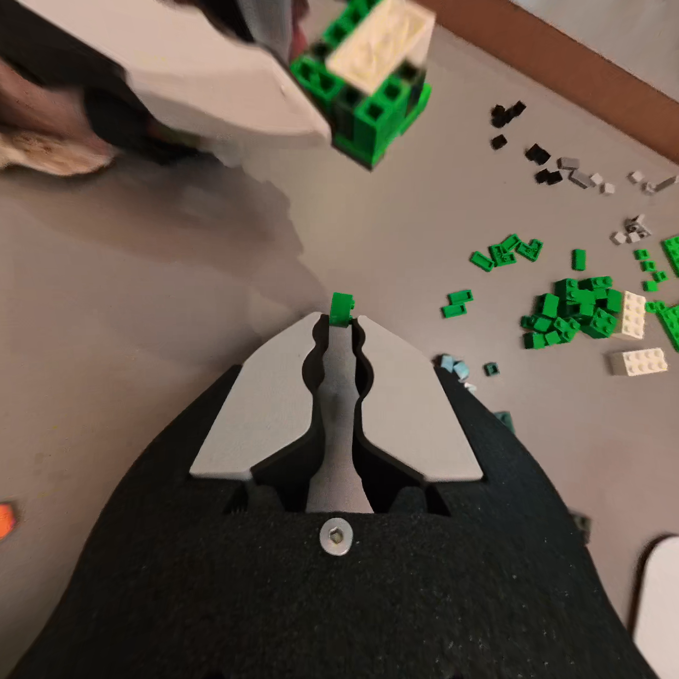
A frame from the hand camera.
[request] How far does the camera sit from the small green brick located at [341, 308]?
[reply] 14.0 centimetres.
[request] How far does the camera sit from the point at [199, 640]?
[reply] 3.9 centimetres.
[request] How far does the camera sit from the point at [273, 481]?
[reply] 6.6 centimetres.
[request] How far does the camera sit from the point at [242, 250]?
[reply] 18.3 centimetres.
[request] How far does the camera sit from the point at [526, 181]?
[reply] 22.0 centimetres.
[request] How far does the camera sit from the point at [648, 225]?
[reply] 22.8 centimetres.
